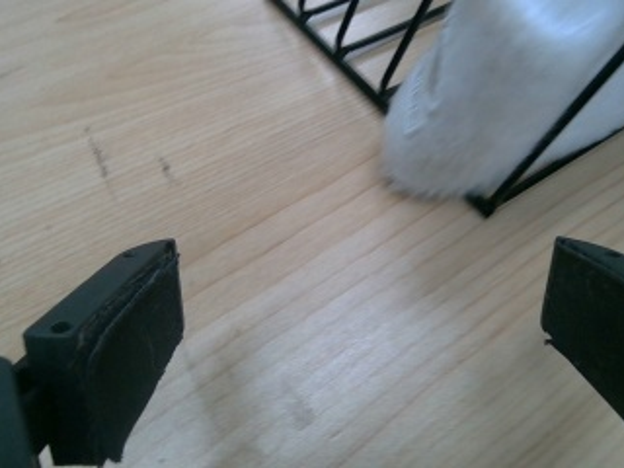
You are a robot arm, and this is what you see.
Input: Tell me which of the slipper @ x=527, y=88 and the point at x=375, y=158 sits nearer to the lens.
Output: the slipper @ x=527, y=88
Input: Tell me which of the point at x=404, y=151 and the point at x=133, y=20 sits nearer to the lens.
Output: the point at x=404, y=151
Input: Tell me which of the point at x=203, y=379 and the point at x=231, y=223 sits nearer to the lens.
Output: the point at x=203, y=379
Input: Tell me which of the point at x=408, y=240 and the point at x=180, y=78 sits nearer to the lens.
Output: the point at x=408, y=240
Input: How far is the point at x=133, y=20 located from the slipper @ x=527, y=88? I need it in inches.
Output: 7 inches
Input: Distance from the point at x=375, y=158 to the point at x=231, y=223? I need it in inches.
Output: 2 inches
